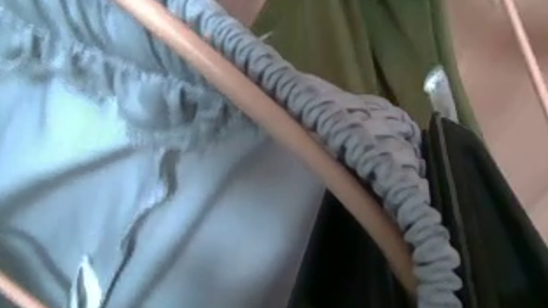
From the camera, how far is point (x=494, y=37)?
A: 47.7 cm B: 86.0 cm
A
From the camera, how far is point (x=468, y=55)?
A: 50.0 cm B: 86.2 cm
A
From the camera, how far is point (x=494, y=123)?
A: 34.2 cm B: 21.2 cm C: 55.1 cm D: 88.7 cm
C
